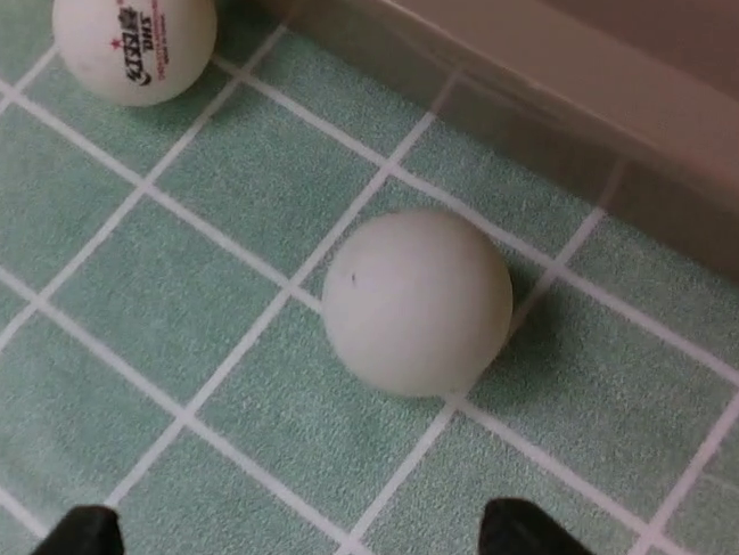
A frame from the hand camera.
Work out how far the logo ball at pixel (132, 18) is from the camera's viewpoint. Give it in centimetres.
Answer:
approximately 23.6 cm
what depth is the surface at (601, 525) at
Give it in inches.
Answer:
approximately 8.8 in
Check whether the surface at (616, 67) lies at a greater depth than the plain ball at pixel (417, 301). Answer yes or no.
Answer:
no
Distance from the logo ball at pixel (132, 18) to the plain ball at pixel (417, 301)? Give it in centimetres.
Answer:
approximately 9.6 cm
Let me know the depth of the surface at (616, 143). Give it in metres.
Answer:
approximately 0.162 m
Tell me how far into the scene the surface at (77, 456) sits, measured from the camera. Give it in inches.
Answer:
approximately 9.1 in
